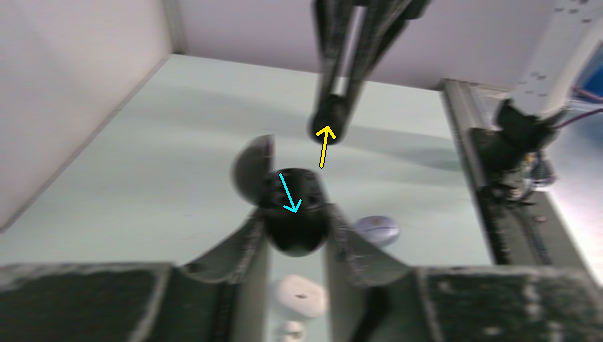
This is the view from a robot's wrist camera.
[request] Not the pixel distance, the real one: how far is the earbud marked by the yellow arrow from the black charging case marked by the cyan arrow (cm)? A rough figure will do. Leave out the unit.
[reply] 4
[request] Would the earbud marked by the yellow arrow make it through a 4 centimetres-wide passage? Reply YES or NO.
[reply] YES
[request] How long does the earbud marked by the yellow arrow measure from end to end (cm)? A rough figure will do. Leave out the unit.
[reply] 2
